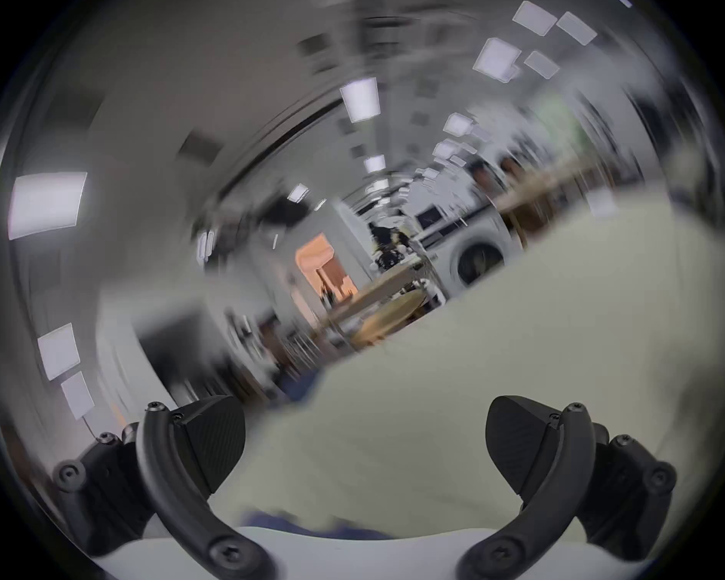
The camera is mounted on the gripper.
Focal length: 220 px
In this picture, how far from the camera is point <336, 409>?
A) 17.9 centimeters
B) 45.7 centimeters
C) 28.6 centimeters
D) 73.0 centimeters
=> D) 73.0 centimeters
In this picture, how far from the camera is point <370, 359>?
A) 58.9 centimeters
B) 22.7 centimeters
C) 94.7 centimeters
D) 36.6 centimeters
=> C) 94.7 centimeters
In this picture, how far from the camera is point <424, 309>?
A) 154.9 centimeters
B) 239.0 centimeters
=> A) 154.9 centimeters
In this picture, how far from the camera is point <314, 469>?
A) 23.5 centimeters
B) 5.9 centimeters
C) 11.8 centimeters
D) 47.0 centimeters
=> D) 47.0 centimeters
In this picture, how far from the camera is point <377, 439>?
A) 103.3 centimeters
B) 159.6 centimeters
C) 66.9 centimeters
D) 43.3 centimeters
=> D) 43.3 centimeters
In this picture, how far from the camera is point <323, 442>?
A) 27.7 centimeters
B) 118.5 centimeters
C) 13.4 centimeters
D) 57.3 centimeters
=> D) 57.3 centimeters
